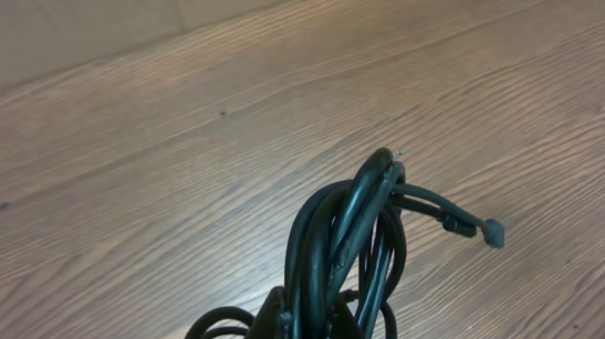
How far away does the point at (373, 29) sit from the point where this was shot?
It's roughly 22 inches from the lens.
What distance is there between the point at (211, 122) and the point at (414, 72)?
Roughly 12 inches.
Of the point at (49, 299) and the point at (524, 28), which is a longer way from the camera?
The point at (524, 28), I'd say.
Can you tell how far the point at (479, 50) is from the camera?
Around 22 inches.
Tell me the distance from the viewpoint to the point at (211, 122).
The depth is 18 inches.
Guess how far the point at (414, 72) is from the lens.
Roughly 21 inches.
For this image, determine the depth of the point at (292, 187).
It's about 17 inches away.
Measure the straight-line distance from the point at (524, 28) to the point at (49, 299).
Approximately 30 inches.
